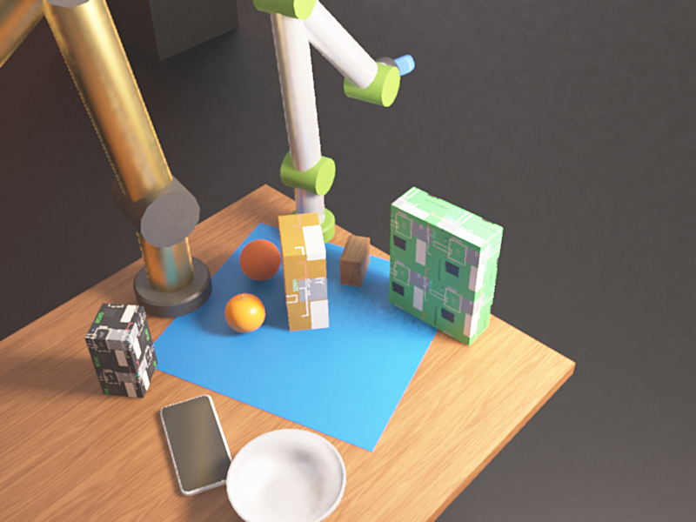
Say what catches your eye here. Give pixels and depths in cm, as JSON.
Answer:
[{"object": "block", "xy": [354, 261], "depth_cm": 136.3}, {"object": "ball", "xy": [260, 259], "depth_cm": 136.7}]

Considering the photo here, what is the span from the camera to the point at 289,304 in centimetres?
127.9

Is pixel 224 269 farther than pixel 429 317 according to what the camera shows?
Yes

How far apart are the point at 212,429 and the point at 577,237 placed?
1.606m

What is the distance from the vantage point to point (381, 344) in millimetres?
1297

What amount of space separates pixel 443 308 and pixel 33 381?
0.653 meters

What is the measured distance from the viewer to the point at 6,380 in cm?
125.4

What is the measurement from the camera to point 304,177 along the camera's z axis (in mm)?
1390

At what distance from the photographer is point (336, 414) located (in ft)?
3.911

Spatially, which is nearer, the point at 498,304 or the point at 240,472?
the point at 240,472

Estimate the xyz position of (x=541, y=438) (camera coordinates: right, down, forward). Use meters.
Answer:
(0.459, 0.422, 1.904)

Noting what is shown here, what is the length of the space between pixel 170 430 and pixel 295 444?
19.0cm

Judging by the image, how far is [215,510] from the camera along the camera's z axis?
107.7 centimetres

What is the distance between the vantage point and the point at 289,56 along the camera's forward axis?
1226 mm

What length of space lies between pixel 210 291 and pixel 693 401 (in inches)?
50.33

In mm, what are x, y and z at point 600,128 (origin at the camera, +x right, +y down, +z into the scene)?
(921, -484, 2927)

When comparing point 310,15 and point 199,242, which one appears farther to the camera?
point 199,242

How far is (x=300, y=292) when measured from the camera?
1267 millimetres
